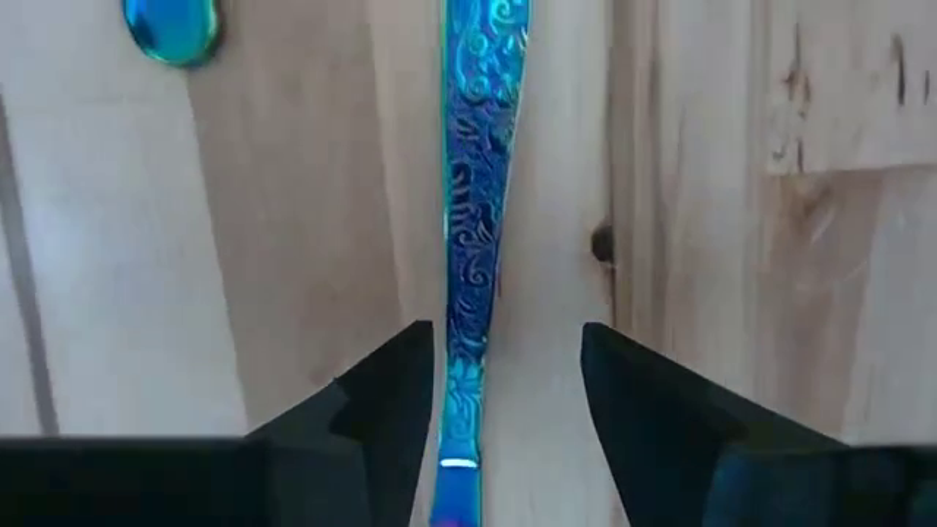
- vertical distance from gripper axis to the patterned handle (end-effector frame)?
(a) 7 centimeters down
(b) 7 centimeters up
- b
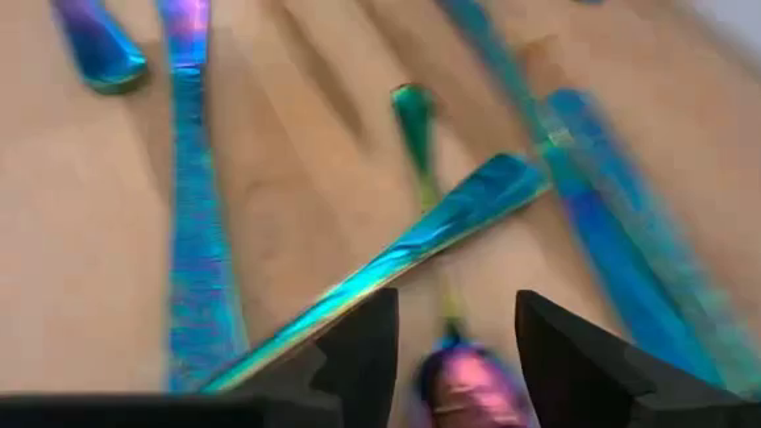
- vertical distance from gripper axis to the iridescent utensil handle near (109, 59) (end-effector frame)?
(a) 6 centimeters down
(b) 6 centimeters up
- b
